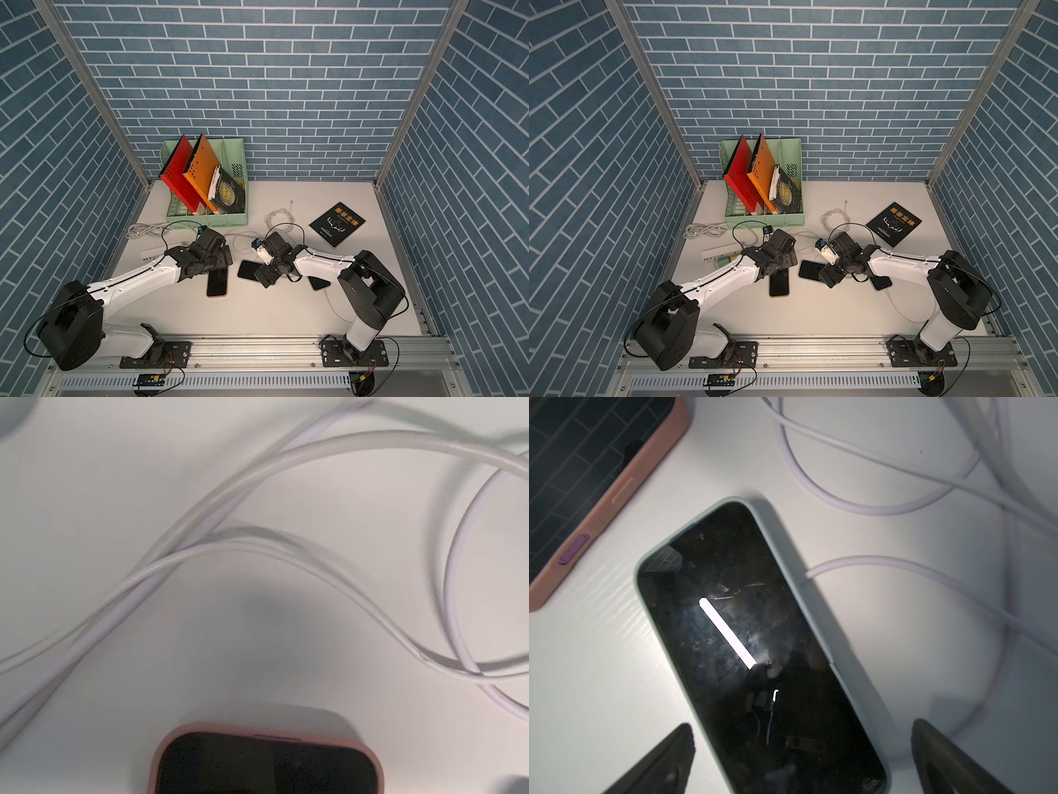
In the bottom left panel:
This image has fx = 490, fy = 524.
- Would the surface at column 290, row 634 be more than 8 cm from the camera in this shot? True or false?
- True
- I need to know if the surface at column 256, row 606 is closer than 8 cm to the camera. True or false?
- False
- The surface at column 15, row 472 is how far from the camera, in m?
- Roughly 0.168 m
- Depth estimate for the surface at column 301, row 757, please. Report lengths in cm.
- Roughly 15.1 cm
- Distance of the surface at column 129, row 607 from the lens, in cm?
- Roughly 16.3 cm
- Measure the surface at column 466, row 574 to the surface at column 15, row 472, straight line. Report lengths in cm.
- Roughly 15.2 cm
